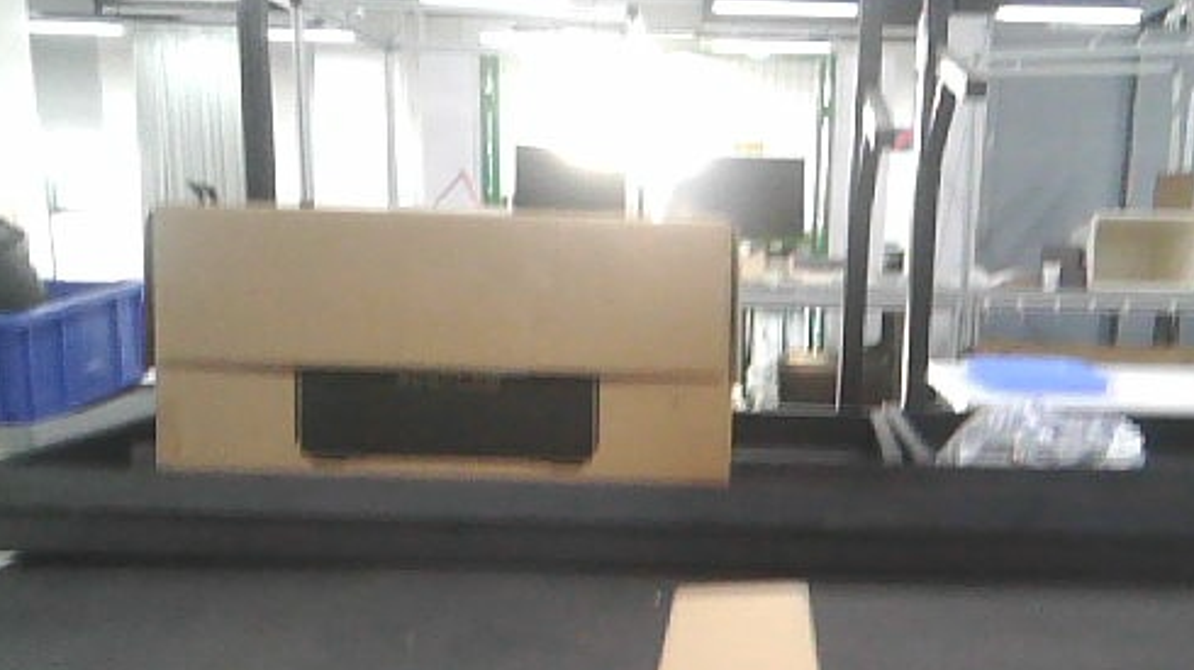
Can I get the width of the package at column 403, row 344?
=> 0.21 m
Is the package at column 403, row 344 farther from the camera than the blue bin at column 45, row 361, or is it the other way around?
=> the blue bin
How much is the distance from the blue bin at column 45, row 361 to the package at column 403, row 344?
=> 0.85 m
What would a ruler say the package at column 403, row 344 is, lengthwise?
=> 0.47 m
